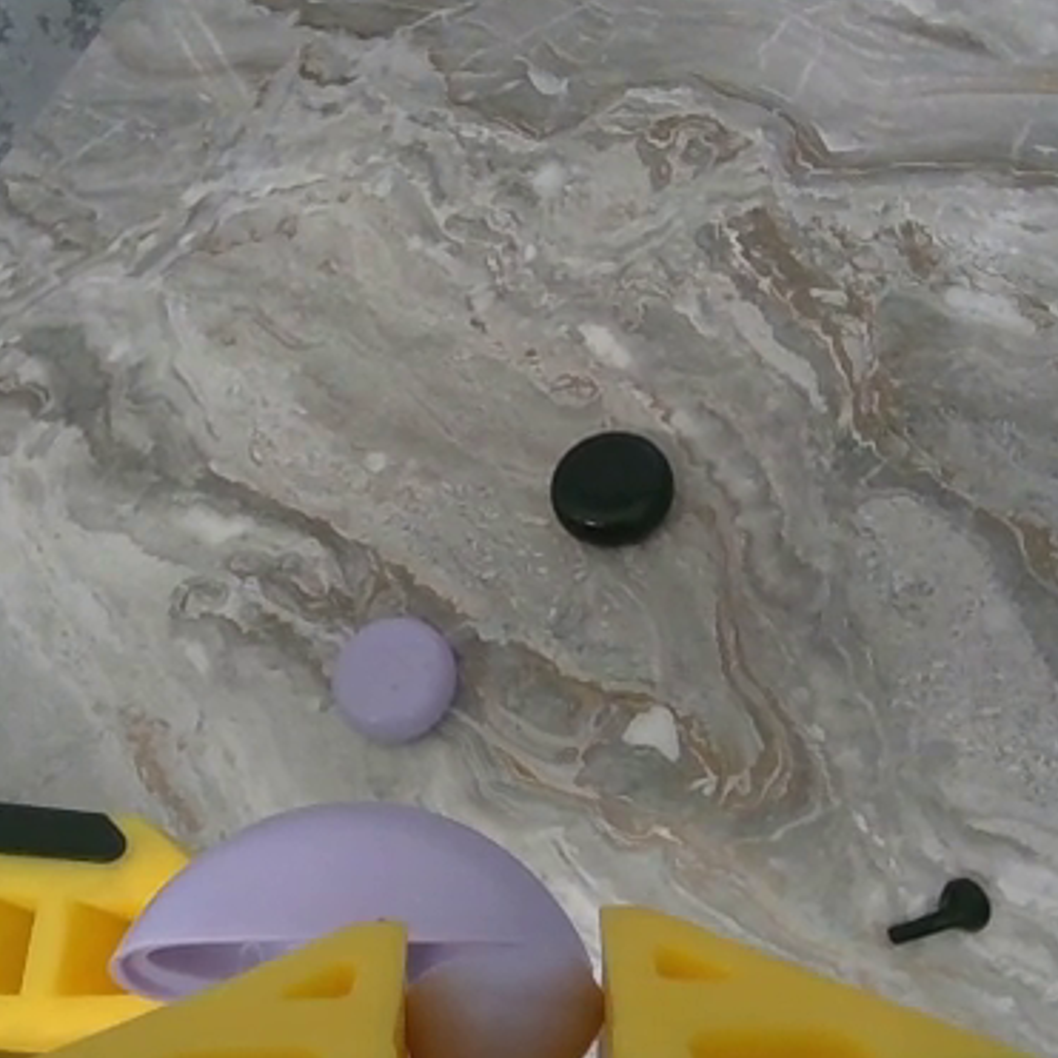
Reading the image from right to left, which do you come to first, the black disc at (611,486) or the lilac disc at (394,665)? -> The black disc.
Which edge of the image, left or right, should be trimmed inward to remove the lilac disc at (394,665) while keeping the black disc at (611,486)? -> Left.
